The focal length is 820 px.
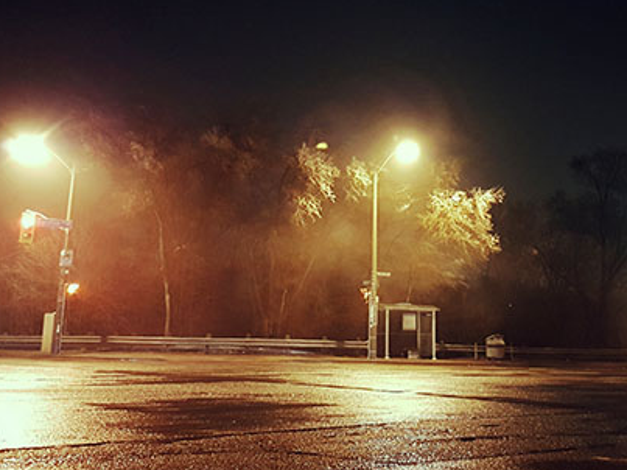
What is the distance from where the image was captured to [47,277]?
46.3 m

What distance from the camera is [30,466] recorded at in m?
6.92

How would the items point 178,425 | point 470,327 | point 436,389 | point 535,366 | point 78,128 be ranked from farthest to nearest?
point 470,327
point 78,128
point 535,366
point 436,389
point 178,425

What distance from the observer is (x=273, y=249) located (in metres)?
42.3

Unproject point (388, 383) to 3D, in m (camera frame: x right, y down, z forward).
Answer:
(1.64, 3.27, 18.18)

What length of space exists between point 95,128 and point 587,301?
32.6 m

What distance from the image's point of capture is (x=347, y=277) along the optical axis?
44681 millimetres

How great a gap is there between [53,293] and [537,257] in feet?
104

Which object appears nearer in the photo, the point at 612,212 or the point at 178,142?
the point at 178,142

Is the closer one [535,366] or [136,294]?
[535,366]

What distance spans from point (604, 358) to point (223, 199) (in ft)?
73.8

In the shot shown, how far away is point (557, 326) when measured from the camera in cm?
5276

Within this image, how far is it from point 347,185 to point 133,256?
13.9m

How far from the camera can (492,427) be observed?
1032 centimetres

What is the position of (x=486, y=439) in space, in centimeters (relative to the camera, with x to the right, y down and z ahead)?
(192, 227, 919)

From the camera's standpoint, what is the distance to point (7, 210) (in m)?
47.9

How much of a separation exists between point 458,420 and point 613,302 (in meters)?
45.8

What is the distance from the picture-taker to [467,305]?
51.8 meters

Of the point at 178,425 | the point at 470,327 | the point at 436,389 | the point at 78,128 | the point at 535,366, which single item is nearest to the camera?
the point at 178,425

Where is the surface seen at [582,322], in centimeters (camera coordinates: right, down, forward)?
(1727, 563, 5288)

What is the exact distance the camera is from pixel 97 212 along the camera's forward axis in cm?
4604

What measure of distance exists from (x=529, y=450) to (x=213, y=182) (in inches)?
1405

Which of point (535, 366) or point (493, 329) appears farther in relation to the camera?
point (493, 329)
